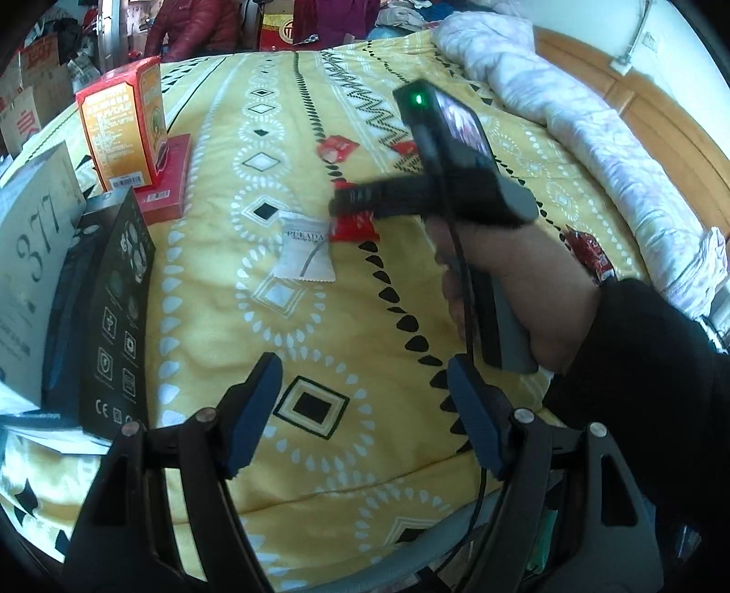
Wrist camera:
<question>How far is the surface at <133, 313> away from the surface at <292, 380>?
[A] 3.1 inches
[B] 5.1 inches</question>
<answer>[B]</answer>
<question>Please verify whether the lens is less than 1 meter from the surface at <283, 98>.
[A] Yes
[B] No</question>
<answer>[A]</answer>
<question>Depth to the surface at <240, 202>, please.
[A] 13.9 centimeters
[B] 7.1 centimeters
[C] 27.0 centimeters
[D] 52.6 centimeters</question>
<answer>[C]</answer>
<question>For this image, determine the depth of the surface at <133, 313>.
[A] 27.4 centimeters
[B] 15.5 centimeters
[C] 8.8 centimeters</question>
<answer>[B]</answer>
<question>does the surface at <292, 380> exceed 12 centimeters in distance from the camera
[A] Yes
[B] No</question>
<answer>[A]</answer>
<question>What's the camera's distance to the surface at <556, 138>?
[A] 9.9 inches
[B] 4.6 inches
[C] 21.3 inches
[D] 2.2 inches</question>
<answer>[C]</answer>
